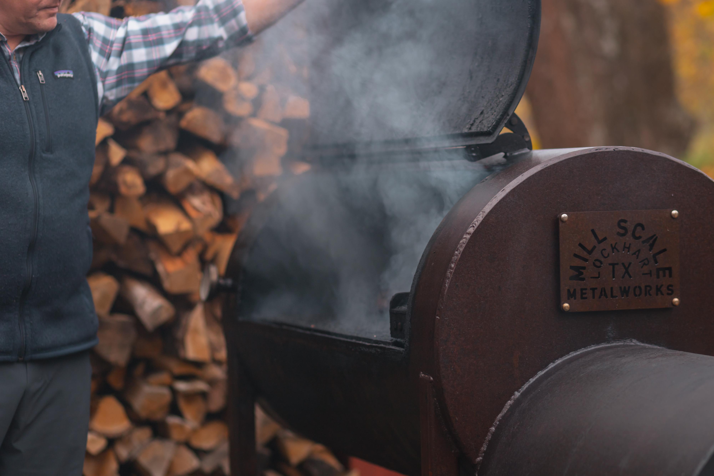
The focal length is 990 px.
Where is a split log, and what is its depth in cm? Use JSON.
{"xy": [152, 136], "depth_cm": 253.2}
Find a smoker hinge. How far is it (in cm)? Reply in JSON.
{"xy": [504, 141], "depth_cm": 182.0}
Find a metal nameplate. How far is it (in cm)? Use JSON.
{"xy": [619, 260], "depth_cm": 172.7}
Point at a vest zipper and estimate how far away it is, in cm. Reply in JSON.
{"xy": [35, 228], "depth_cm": 184.9}
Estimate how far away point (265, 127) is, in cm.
268.1
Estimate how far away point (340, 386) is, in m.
1.951
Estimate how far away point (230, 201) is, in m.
2.715
